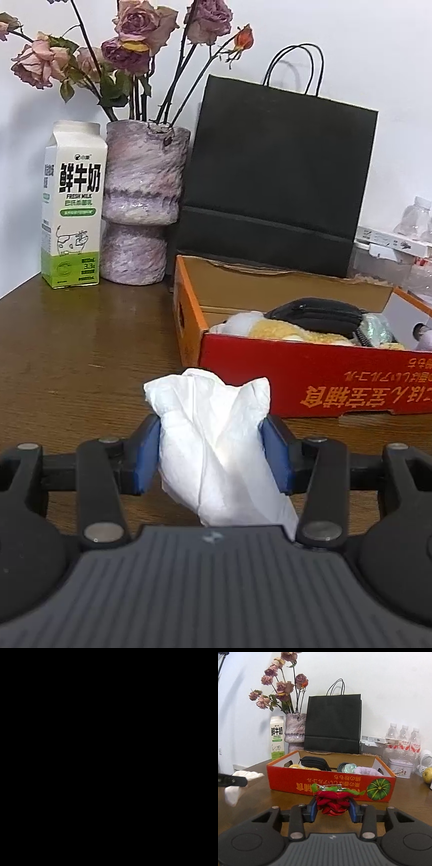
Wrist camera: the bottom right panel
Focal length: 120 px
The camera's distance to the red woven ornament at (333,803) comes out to 11.7 cm.
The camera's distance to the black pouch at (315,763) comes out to 31.6 cm.
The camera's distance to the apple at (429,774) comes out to 34.6 cm.
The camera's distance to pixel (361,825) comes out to 19.5 cm.
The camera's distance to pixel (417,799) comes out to 26.7 cm.
